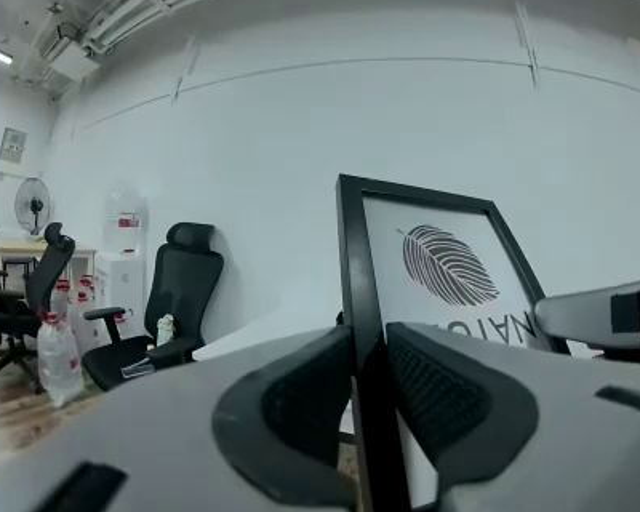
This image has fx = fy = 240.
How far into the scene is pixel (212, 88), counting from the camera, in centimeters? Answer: Estimated at 147.1 cm.
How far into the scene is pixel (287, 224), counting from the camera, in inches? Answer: About 51.0 in from the camera.
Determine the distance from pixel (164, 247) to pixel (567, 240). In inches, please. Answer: I get 89.3 in.
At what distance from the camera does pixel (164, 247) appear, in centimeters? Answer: 150.1 cm, roughly.
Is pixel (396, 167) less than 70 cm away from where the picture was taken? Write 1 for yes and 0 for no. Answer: 0
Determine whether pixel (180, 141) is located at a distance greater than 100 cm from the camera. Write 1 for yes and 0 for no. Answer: 1
